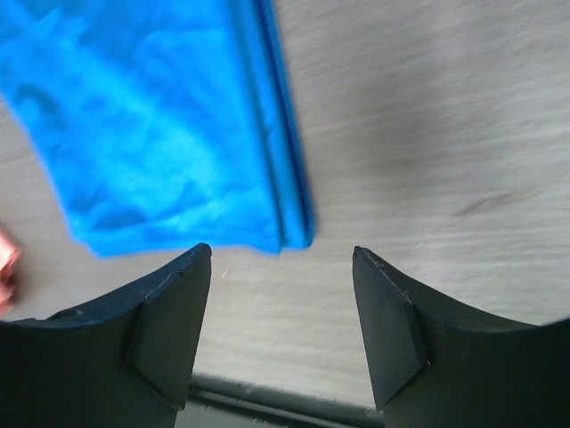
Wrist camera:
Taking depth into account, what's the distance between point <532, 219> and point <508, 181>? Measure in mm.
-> 22 millimetres
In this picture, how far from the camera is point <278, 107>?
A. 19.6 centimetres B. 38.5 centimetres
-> A. 19.6 centimetres
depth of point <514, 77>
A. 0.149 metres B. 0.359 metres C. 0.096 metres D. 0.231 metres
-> A. 0.149 metres
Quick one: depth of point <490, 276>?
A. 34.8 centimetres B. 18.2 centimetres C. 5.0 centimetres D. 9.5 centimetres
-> B. 18.2 centimetres
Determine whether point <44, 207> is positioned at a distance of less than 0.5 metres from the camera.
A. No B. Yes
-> B. Yes
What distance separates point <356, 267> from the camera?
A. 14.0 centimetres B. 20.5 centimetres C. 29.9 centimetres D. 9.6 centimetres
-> A. 14.0 centimetres
